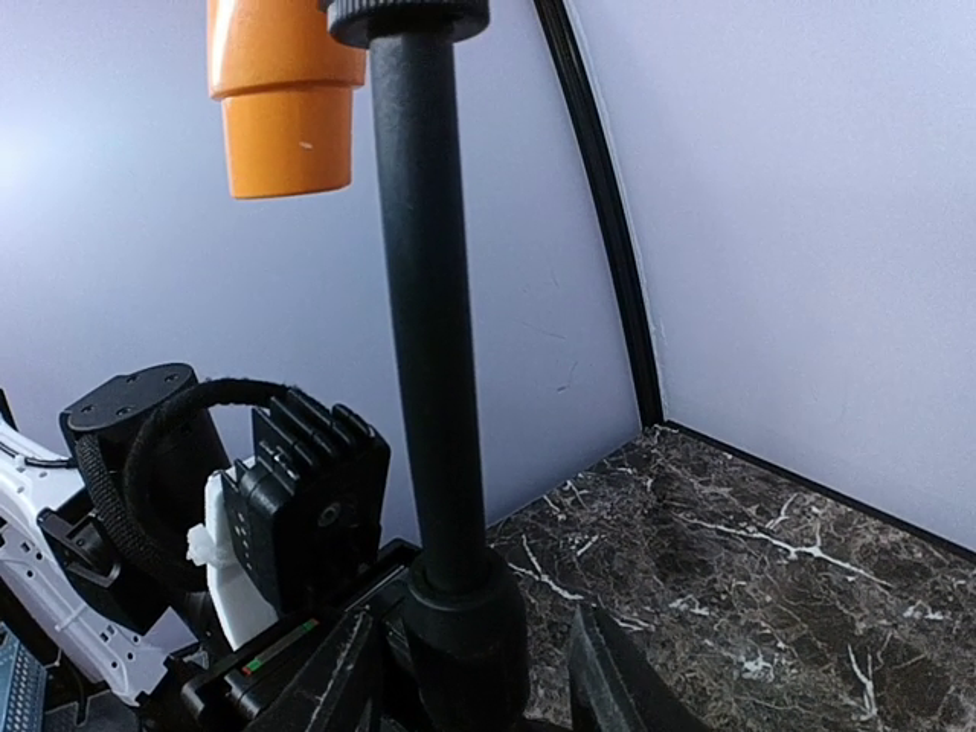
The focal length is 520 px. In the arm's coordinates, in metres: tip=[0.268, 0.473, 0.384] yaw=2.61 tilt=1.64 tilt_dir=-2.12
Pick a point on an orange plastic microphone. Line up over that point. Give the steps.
Orange plastic microphone: pixel (282, 80)
Going straight down, the gripper lands at: (475, 632)
Error right in the image ~ -0.004 m
Error up in the image ~ 0.019 m
Image right, in the arm's axes = (cos(yaw), sin(yaw)) = (cos(2.61), sin(2.61)) = (-0.862, 0.507)
Image up, in the arm's axes = (-sin(yaw), cos(yaw)) = (-0.507, -0.862)
Move = error right * image right + error up * image up = -0.004 * (-0.862, 0.507) + 0.019 * (-0.507, -0.862) = (-0.006, -0.018) m
New position = tip + move = (0.268, 0.473) + (-0.006, -0.018) = (0.262, 0.455) m
Length of the move = sqrt((-0.006)**2 + (-0.018)**2) = 0.019 m
Lined up before the move (within 0.02 m)? 0.019 < 0.02, so yes
